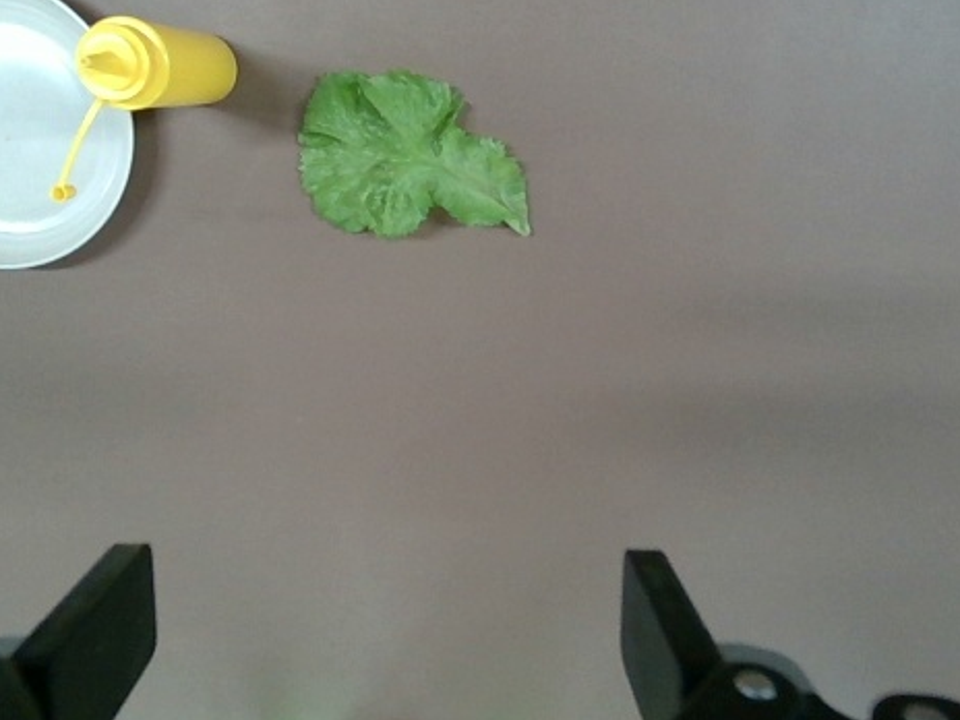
Query: If someone meant to list the green lettuce leaf and the yellow squeeze bottle @ (137, 65) from right to left but mistakenly went left to right, which would they name first, the green lettuce leaf or the yellow squeeze bottle @ (137, 65)?
(A) the green lettuce leaf
(B) the yellow squeeze bottle
Result: (B) the yellow squeeze bottle
Query: If a laser dot intended for the yellow squeeze bottle @ (137, 65) fell on the green lettuce leaf, would the dot be off to the left or right of where it should be?
(A) right
(B) left
Result: (A) right
